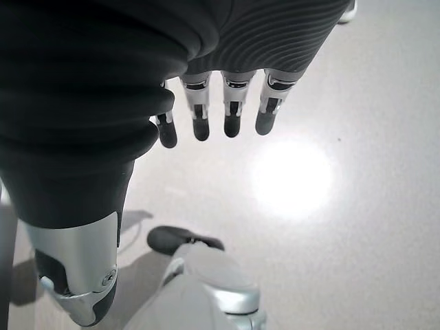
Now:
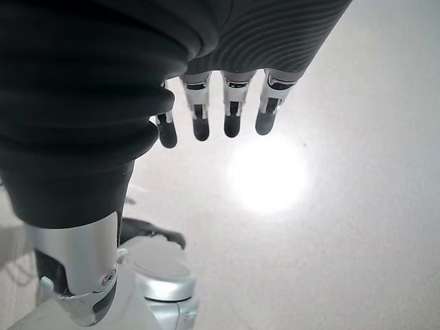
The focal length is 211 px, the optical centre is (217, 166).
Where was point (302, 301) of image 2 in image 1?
[355, 307]
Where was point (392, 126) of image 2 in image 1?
[432, 112]
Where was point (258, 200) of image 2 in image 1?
[296, 201]
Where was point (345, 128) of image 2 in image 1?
[380, 118]
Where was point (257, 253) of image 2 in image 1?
[300, 256]
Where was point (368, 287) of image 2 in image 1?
[427, 287]
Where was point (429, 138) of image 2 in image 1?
out of view
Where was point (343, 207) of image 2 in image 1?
[389, 203]
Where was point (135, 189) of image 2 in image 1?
[171, 198]
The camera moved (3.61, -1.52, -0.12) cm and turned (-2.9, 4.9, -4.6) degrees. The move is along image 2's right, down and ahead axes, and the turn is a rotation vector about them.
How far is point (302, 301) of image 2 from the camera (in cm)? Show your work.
Match in image 1: (355, 307)
Lens distortion: small
With the camera's turn undone = (355, 307) rotated by (2.9, -4.9, 4.6) degrees = (317, 295)
Parallax in x = 317 − 302 = 15 px
Pixels from centre = 317 − 217 = 100 px
Depth = (focal length × move right − pixels from centre × move ahead) / parallax = (211 × 3.61 − 100 × (-0.12)) / 15 = (761.71 − (-12)) / 15 = 773.71 / 15 = 51.6 cm
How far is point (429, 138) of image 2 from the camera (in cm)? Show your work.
Match in image 1: out of view, so can't triangulate
Estimated depth ≈ 60.5 cm
